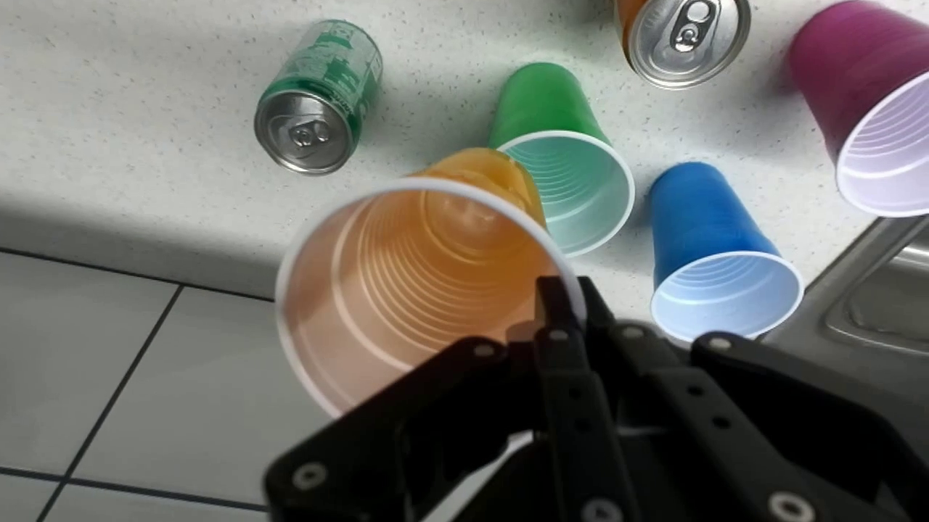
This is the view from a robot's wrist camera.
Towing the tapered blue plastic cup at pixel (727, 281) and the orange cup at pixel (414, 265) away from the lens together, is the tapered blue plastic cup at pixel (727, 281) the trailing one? No
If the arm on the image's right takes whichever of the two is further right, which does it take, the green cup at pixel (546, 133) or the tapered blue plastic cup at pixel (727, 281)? The tapered blue plastic cup
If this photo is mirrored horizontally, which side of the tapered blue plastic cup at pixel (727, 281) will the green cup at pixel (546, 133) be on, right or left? Right
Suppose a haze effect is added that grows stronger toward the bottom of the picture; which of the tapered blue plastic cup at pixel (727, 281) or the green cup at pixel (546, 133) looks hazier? The tapered blue plastic cup
